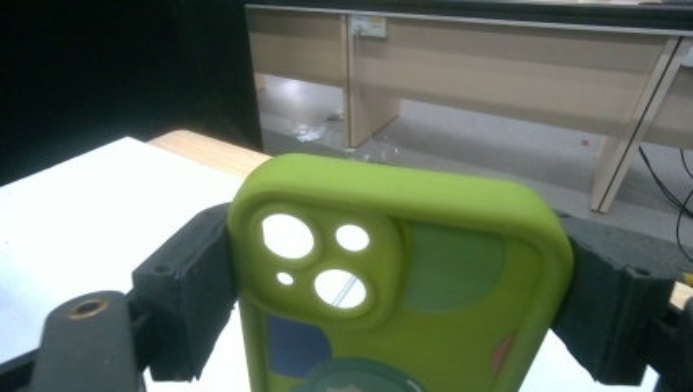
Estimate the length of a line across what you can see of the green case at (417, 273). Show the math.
Actual size ~ 7.6 cm
Edge pixels: (236, 273), (571, 273)
Size in the image = 571 - 236 = 335 px
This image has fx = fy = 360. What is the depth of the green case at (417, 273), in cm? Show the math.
Distance from the camera = focal length * actual size / size in the image = 360 * 7.6 / 335 = 8.2 cm
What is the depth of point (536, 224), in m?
0.071
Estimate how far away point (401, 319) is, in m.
0.086
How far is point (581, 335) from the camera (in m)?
0.075
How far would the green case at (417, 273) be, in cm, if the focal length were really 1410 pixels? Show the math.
Distance from the camera = focal length * actual size / size in the image = 1410 * 7.6 / 335 = 32.0 cm
